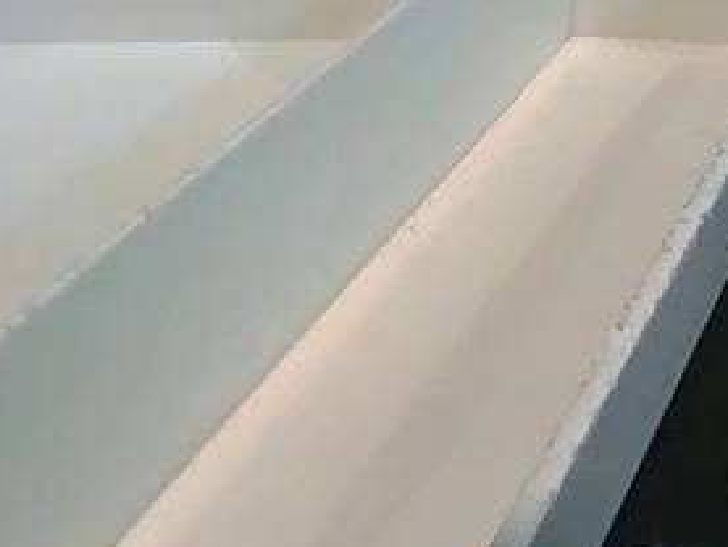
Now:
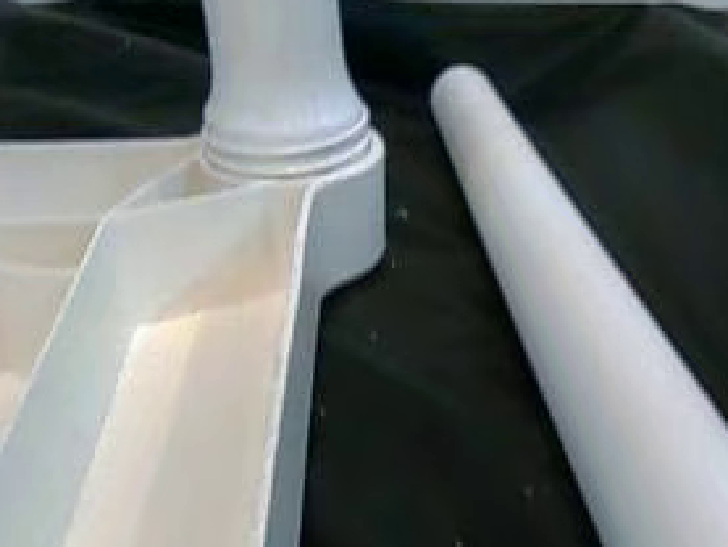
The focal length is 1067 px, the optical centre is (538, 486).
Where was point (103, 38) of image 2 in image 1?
out of view
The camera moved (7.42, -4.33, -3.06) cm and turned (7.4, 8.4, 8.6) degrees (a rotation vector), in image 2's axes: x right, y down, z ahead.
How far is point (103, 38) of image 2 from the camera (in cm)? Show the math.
Same point in image 1: out of view, so can't triangulate
Depth by eye ≈ 47.6 cm
